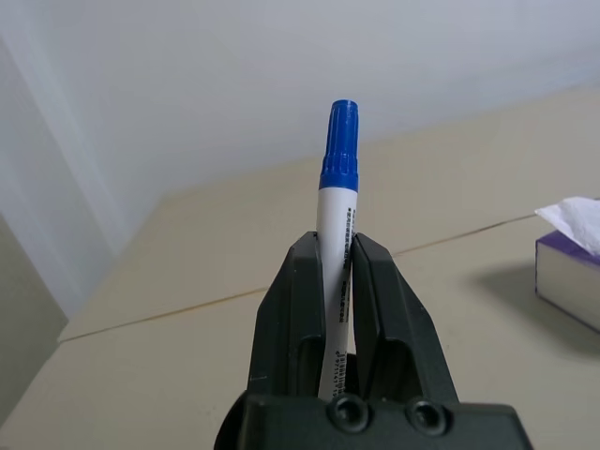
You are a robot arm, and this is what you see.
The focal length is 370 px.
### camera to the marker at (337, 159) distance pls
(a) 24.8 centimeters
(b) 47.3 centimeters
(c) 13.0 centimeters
(c) 13.0 centimeters

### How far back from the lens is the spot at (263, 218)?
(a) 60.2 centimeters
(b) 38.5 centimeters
(a) 60.2 centimeters

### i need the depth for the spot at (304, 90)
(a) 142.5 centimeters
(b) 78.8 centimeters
(b) 78.8 centimeters

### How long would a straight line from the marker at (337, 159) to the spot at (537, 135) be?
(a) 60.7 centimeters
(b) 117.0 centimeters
(a) 60.7 centimeters

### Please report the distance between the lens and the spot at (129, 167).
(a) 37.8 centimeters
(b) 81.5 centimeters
(b) 81.5 centimeters

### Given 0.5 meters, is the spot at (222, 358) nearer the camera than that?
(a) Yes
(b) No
(a) Yes

